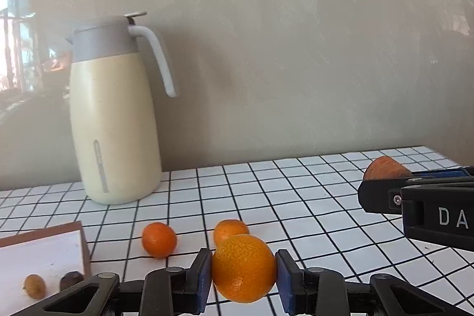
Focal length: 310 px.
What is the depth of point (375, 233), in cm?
35.8
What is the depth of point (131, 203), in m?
0.447
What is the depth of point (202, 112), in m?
0.553
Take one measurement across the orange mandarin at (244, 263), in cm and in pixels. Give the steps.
Real size ≈ 3.4 cm
Opposite edges: (244, 234), (244, 303)
Apparent size = 303 - 234 = 69 px
